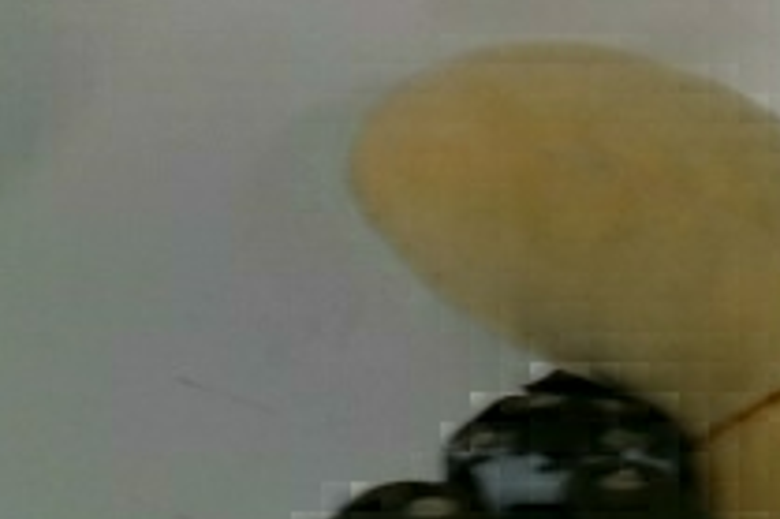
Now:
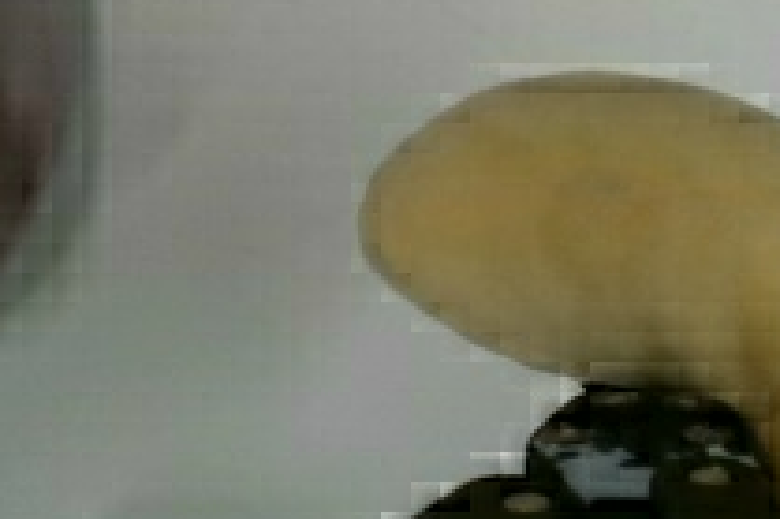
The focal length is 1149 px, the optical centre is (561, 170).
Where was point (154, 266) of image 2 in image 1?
out of view
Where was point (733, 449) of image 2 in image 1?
on the gripper
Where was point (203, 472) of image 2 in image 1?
out of view
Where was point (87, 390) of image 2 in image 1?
out of view
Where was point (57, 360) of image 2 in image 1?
out of view
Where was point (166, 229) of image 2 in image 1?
out of view
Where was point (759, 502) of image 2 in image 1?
on the gripper
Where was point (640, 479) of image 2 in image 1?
on the gripper
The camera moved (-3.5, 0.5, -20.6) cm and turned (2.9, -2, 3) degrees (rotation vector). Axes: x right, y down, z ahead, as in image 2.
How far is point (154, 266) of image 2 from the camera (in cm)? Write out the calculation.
Match in image 1: out of view, so can't triangulate
Depth ≈ 38.2 cm
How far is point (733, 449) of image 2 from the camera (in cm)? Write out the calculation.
Match in image 1: it moves with the camera, so can't triangulate
Depth ≈ 12.3 cm
